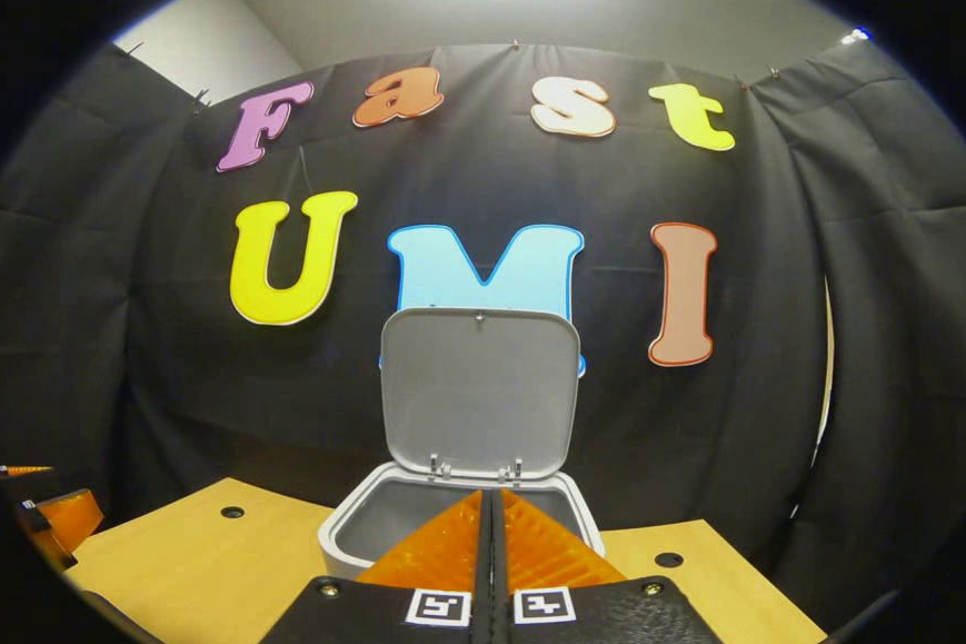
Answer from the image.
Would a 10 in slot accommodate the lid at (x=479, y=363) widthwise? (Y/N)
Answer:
Y
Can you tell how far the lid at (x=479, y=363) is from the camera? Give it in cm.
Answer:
33.4
